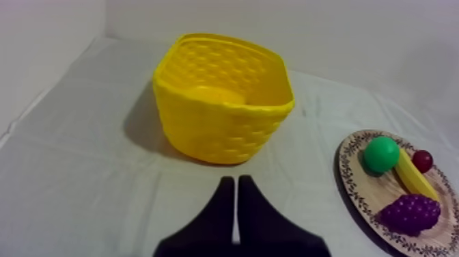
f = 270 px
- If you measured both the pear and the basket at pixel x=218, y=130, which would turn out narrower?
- the pear
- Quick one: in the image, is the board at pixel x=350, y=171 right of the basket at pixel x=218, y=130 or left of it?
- right
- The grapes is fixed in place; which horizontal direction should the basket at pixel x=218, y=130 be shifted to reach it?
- right
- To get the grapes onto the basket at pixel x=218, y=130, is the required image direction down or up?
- up
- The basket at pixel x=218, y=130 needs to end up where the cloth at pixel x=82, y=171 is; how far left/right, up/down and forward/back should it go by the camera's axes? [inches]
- left 7.4in, down 2.2in, back 0.3in
